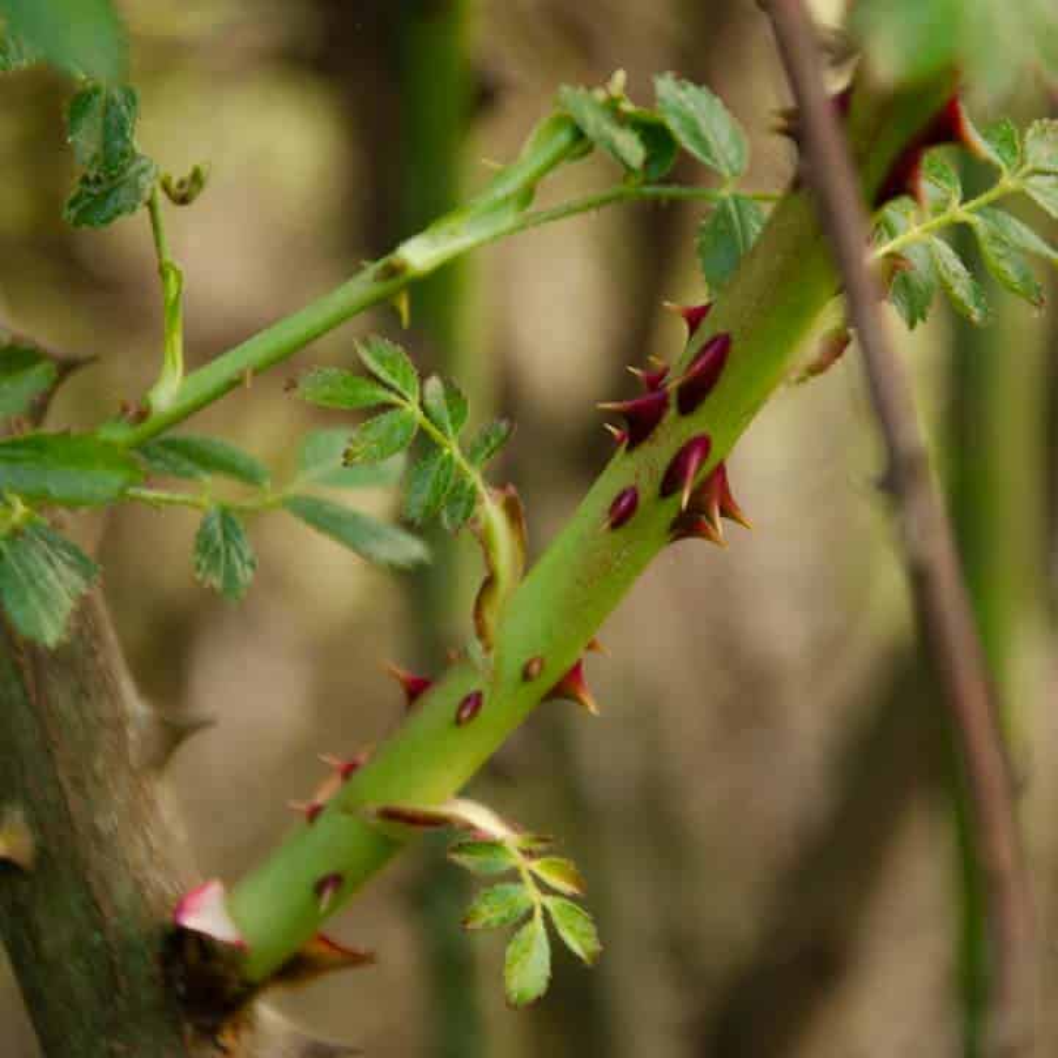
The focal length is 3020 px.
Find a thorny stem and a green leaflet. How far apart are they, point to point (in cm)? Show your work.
Thorny stem: at (573, 566), depth ≈ 28.9 cm
Green leaflet: at (359, 532), depth ≈ 31.1 cm
Difference across the image ≈ 2.2 cm
Depth difference = 31.1 − 28.9 = 2.2 cm
Distance = √(difference across the image² + depth difference²) = √(2.2² + 2.2²) = 3.1 cm
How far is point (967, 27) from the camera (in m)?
0.216
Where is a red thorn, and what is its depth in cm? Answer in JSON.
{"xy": [703, 373], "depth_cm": 27.8}
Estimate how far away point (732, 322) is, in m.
0.278
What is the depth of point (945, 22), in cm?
21.5
